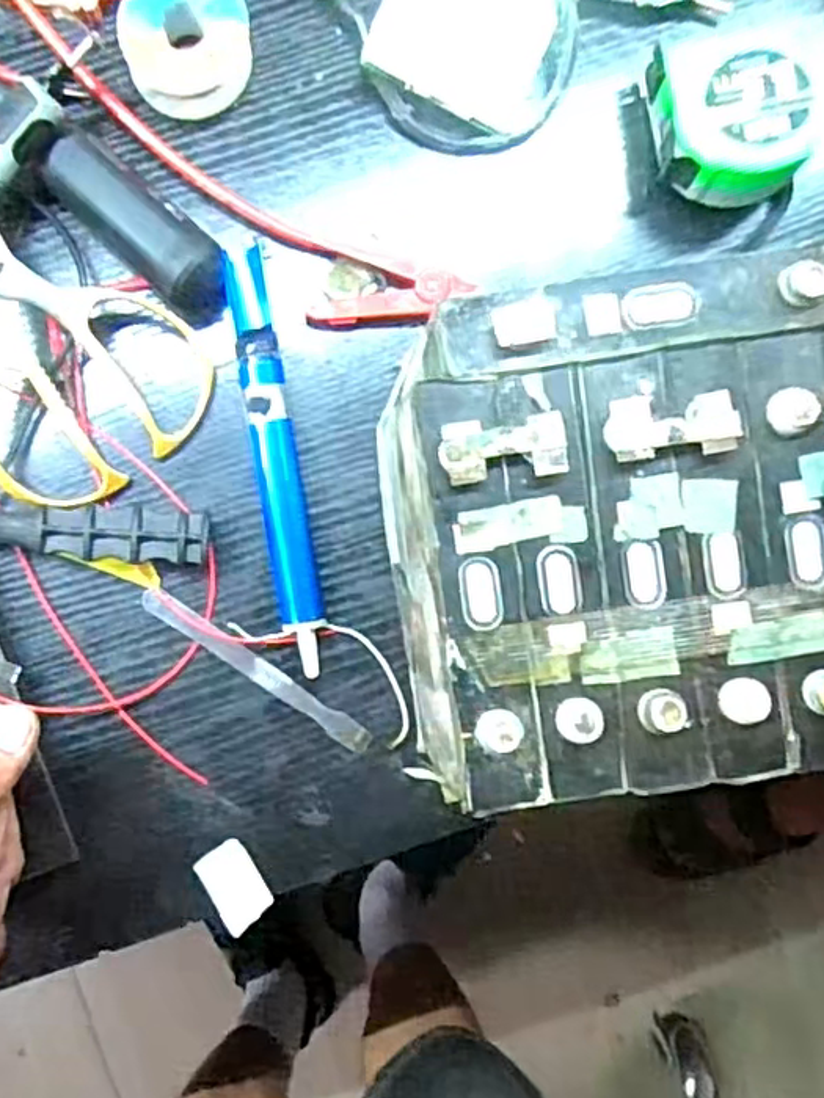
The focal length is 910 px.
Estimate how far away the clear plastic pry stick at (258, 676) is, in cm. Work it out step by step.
Edge pixels: (142, 591), (371, 748)
Physical span ≈ 12.5 cm
Apparent span = √((371 − 142)² + (748 − 591)²) = 278 px
Depth = focal length × physical span / apparent span = 910 × 12.5 / 278 = 40.9 cm
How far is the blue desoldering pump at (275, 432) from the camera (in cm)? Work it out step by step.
Edge pixels: (239, 240), (311, 680)
Physical span ≈ 19.6 cm
Apparent span = √((311 − 239)² + (680 − 240)²) = 446 px
Depth = focal length × physical span / apparent span = 910 × 19.6 / 446 = 40.0 cm
